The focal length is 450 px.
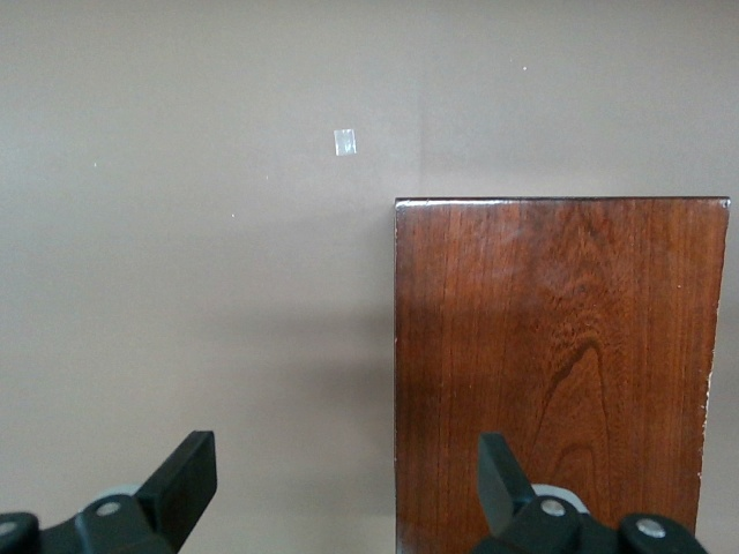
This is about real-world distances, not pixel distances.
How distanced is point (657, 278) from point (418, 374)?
0.666 ft

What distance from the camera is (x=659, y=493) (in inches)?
14.81

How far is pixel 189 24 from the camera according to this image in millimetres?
530

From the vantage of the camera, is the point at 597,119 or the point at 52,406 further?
the point at 52,406

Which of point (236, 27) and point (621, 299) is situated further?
point (236, 27)

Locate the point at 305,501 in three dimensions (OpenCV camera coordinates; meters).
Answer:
(-0.094, 0.303, 0.615)

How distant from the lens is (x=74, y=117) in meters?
0.550

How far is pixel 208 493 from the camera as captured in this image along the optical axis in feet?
0.476

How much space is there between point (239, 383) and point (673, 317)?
1.618 ft

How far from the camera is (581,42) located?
52.0 cm

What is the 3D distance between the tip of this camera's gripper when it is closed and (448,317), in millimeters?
209

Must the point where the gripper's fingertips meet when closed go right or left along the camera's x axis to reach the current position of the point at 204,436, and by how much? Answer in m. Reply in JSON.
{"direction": "left", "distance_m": 0.045}

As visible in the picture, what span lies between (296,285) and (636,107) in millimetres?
466

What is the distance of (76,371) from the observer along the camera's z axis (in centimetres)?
59.9

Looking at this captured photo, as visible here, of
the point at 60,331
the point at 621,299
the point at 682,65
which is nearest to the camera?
the point at 621,299

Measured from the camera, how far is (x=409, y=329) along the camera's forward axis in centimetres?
36.1

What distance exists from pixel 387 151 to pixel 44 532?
19.69 inches

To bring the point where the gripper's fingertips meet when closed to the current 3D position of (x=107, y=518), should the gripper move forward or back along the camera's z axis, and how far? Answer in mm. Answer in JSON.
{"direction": "back", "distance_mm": 58}

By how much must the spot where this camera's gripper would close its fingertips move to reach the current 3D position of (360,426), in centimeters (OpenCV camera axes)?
(-0.6, 13.1, 43.3)

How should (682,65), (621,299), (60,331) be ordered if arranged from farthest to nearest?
(60,331)
(682,65)
(621,299)

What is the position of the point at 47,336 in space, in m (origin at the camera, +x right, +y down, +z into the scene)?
(-0.435, 0.073, 0.593)

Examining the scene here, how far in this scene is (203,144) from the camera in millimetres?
550

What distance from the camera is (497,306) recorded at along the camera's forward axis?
35.6cm

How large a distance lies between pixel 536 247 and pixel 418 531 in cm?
26.2

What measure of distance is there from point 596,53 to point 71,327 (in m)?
0.745

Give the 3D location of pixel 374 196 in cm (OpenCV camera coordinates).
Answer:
(0.2, -10.5, 55.3)

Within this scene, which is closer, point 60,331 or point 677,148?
point 677,148
